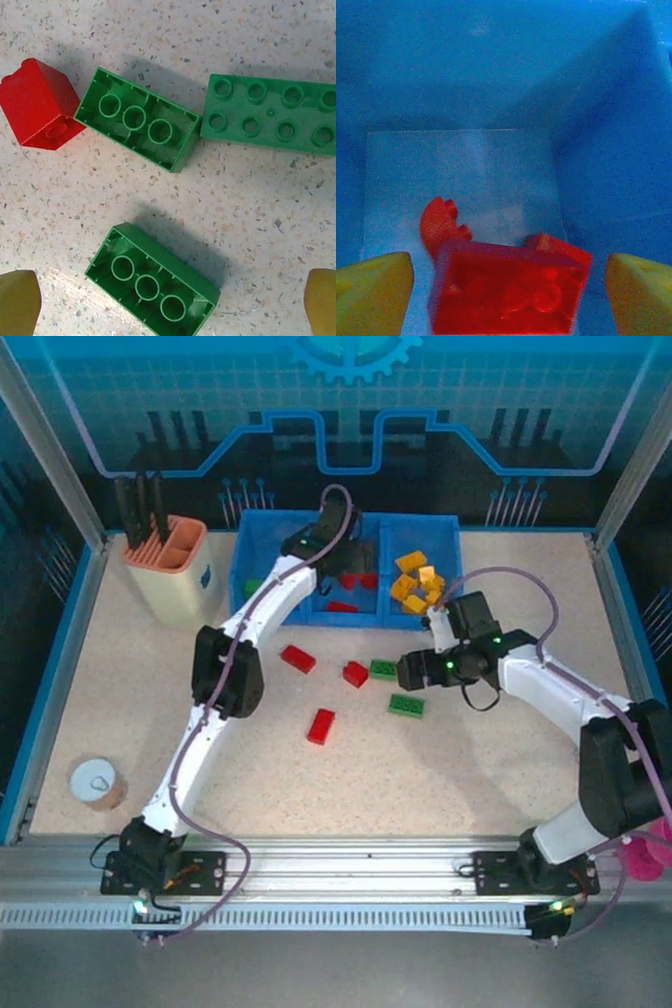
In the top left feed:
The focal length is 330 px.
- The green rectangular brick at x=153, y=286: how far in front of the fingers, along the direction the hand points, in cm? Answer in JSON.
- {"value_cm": 5.5}
